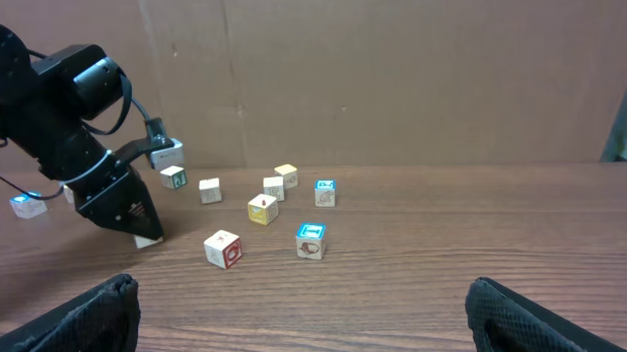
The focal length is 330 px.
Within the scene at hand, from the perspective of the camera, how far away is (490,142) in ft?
1.983

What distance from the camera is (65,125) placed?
0.333m

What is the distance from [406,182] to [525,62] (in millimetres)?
275

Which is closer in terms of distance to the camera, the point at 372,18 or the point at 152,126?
the point at 152,126

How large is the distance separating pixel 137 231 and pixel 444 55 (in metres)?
0.530

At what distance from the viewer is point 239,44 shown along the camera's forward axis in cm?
55.8

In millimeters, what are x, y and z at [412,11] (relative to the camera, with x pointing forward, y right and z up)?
(517, 156, 260)

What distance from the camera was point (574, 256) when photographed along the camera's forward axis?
0.375m

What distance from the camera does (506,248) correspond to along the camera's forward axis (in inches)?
15.49

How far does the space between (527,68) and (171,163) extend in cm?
57.2

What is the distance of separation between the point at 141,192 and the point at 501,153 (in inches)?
23.71

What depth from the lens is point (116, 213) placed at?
1.222ft

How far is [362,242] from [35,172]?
708mm

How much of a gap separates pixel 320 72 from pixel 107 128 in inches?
17.29

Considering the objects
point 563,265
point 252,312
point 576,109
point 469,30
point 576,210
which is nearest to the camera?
point 252,312

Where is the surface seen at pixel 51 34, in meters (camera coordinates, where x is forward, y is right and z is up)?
(0.578, -0.471, 0.253)

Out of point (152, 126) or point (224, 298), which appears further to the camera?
point (152, 126)

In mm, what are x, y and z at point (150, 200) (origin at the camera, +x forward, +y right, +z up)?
(397, -198, -30)

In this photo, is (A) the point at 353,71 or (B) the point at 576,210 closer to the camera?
(B) the point at 576,210

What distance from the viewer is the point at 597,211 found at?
0.457 m

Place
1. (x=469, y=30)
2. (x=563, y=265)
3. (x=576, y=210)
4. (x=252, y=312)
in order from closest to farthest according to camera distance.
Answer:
(x=252, y=312), (x=563, y=265), (x=576, y=210), (x=469, y=30)

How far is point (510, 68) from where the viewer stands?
0.545 m

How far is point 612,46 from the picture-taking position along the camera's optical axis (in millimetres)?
520
